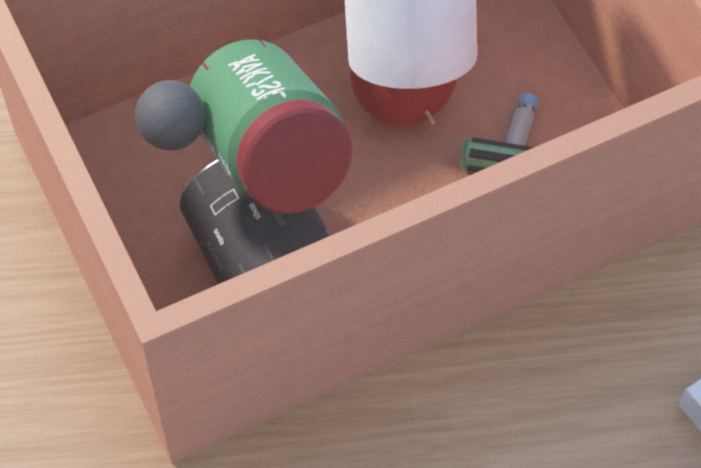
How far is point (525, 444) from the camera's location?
3.569ft

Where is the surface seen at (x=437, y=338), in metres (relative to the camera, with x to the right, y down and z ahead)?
(0.053, 0.064, 1.113)

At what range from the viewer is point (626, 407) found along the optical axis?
1.099m

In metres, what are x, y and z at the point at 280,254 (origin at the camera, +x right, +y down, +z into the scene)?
(-0.041, 0.012, 1.062)

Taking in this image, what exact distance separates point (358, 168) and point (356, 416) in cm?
17.1

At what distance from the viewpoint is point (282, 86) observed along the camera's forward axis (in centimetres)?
101.0

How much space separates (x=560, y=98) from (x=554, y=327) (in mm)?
166

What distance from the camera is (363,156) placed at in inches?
46.45

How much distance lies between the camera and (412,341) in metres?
1.099

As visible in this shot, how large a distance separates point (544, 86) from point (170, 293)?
28.5cm

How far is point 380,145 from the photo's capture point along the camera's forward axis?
1.183 m

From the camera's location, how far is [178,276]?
1.139 meters

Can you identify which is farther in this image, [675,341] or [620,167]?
[675,341]

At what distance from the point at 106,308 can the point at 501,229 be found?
0.235 meters

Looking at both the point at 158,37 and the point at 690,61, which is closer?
the point at 690,61

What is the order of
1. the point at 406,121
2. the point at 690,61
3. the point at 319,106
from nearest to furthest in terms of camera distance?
the point at 319,106
the point at 690,61
the point at 406,121

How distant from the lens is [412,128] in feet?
3.903
